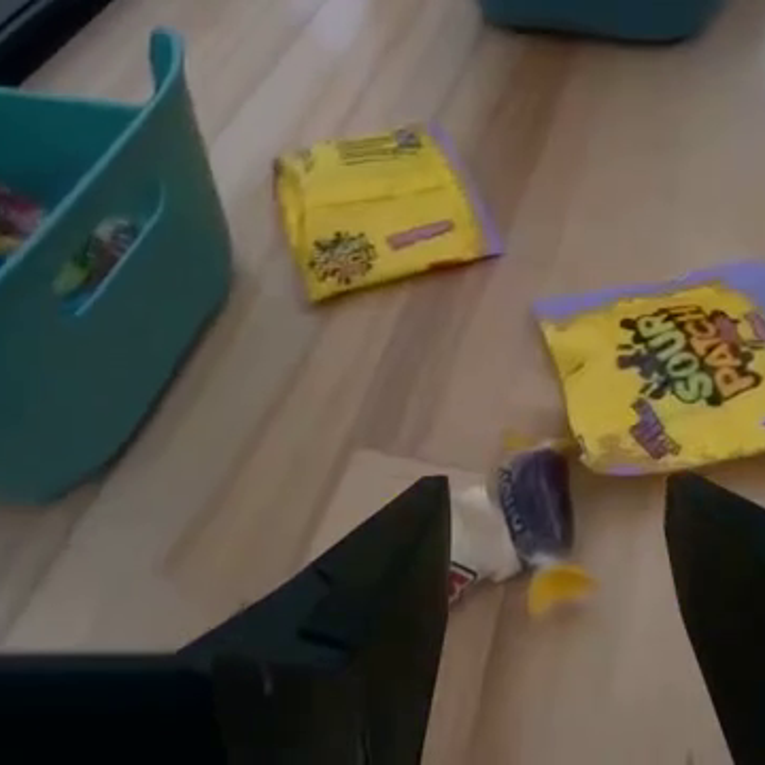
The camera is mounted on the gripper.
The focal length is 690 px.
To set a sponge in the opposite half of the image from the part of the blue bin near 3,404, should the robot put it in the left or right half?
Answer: Right.
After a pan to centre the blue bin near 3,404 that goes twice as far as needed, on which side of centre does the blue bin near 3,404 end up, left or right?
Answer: Right.
